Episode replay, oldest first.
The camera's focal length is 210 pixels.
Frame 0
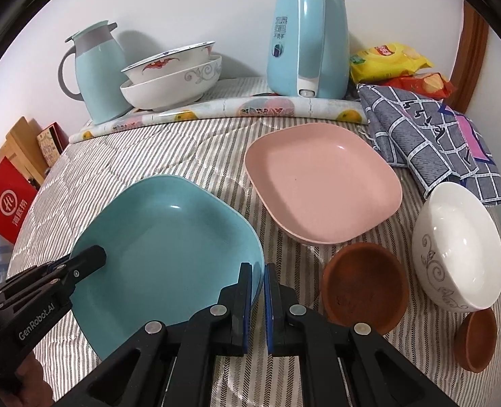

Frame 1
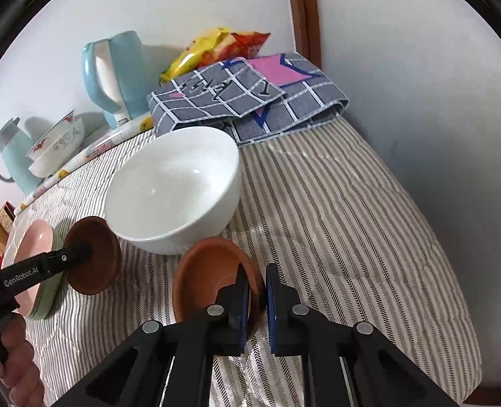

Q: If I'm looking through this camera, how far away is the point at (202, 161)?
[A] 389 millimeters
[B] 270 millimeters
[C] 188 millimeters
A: [C] 188 millimeters
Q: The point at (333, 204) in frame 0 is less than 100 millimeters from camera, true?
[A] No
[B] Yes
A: [A] No
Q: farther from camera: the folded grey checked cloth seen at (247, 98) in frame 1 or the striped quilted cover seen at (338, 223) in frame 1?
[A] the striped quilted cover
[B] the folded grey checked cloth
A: [B] the folded grey checked cloth
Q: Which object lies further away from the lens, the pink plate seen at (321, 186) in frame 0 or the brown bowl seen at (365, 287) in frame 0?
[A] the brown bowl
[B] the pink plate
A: [B] the pink plate
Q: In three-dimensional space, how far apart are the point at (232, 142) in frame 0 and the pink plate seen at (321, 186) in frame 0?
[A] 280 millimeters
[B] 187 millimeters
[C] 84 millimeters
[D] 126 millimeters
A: [D] 126 millimeters
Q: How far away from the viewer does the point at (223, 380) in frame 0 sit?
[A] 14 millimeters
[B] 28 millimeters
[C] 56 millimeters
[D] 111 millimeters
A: [D] 111 millimeters
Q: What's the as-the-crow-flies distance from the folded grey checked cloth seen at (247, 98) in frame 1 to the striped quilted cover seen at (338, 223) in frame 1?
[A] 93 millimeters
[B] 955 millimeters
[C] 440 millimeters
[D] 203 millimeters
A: [D] 203 millimeters
